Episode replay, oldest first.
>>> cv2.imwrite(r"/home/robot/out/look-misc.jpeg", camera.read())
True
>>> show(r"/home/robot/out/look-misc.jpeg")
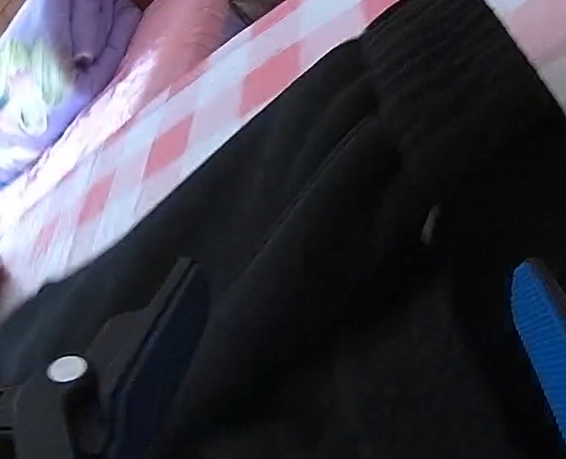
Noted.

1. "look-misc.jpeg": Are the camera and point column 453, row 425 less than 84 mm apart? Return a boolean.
False
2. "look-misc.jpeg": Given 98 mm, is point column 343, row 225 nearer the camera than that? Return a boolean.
False
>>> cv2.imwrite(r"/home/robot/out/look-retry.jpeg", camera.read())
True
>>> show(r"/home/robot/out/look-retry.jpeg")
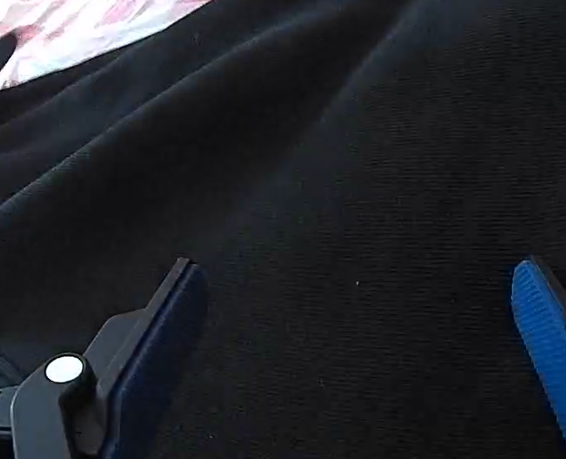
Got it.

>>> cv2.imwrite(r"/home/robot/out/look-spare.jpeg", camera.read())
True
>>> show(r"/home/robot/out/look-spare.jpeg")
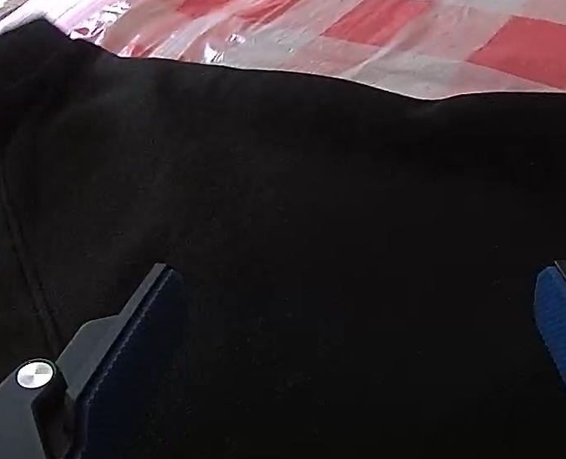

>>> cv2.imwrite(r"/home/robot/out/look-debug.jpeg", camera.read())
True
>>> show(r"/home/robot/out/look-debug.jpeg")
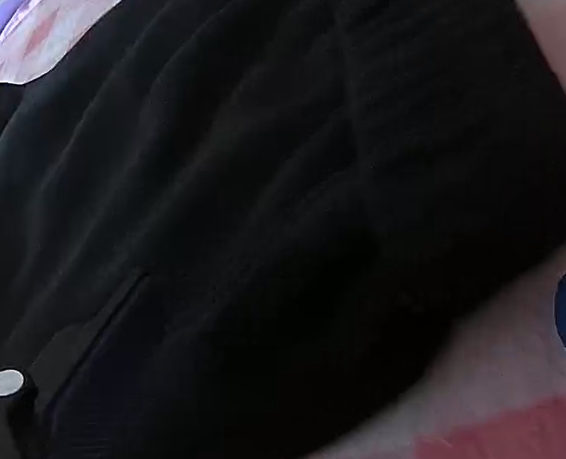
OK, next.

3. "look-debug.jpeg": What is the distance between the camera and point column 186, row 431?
Approximately 143 mm
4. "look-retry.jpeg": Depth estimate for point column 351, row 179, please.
Approximately 160 mm
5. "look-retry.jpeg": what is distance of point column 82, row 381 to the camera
Approximately 75 mm
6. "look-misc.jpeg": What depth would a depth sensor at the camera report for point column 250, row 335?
Approximately 208 mm
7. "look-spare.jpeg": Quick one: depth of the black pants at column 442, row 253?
Approximately 181 mm
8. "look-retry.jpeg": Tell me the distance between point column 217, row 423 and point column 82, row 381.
Approximately 75 mm
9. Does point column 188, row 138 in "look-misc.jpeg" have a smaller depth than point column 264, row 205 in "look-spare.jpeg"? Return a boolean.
False
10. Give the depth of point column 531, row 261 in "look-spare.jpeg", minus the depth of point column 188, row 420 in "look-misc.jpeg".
-56 mm
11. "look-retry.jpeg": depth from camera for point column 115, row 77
Approximately 268 mm
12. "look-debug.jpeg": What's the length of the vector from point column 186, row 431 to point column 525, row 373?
Approximately 94 mm
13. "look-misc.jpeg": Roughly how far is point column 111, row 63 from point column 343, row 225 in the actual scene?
Approximately 1322 mm
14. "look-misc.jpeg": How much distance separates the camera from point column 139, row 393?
Approximately 83 mm
